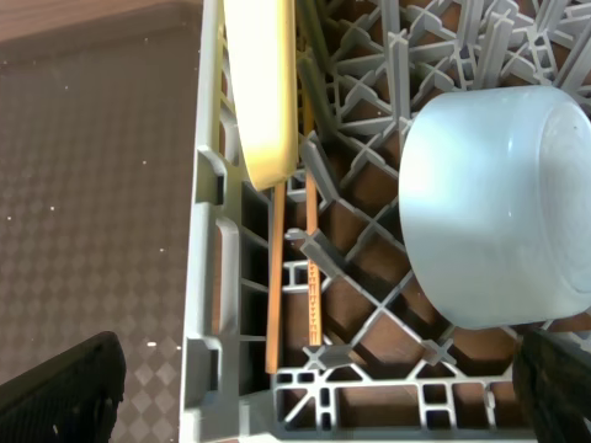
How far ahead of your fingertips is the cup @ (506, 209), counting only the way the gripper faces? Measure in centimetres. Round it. about 6 centimetres
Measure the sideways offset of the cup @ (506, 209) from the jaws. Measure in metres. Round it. right by 0.07 metres
